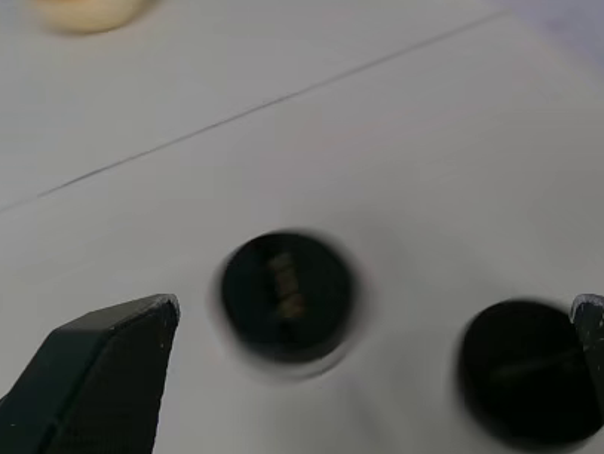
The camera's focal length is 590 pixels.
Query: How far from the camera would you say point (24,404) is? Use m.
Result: 0.062
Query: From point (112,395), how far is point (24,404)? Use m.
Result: 0.011
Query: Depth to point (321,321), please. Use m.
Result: 0.201
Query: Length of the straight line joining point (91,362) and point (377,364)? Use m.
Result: 0.158
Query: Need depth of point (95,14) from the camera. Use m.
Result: 0.368
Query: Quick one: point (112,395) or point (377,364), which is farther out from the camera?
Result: point (377,364)
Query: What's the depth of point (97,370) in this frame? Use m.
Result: 0.068
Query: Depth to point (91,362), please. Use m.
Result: 0.068
